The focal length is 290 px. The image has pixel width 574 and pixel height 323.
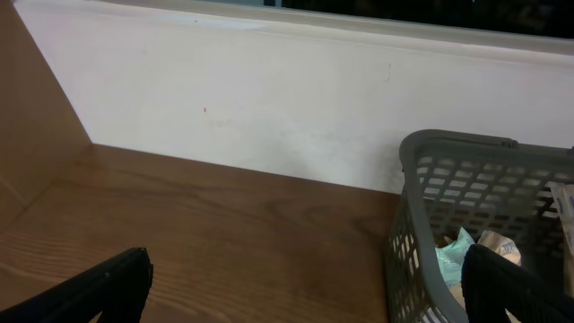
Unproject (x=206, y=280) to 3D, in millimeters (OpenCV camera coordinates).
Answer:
(-154, 222, 544)

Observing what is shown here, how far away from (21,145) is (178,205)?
1.122ft

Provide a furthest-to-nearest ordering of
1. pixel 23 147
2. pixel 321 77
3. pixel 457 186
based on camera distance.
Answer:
pixel 23 147
pixel 321 77
pixel 457 186

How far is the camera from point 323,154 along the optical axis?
668mm

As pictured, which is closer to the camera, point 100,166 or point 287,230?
point 287,230

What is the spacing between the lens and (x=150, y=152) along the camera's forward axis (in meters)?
0.776

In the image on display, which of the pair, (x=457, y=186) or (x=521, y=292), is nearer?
(x=521, y=292)

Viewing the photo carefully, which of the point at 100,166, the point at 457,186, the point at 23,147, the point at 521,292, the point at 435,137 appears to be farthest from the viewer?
the point at 100,166

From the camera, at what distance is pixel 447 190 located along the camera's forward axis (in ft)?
1.614

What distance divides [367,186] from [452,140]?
29.8 cm

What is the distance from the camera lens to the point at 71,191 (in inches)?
26.62

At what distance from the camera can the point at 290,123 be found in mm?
623

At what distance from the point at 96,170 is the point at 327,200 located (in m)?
0.582

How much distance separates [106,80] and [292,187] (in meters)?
0.482

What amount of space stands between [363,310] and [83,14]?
0.747 m

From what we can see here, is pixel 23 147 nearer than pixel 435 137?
No

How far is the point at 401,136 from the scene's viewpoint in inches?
23.35

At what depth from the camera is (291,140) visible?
656mm

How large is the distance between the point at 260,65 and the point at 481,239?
0.517 m

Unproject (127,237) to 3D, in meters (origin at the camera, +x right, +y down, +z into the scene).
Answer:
(-0.333, 0.156, 0.598)

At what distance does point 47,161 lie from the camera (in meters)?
0.666

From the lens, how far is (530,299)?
0.212 ft

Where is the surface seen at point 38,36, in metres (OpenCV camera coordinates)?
(-0.510, -0.255, 0.587)
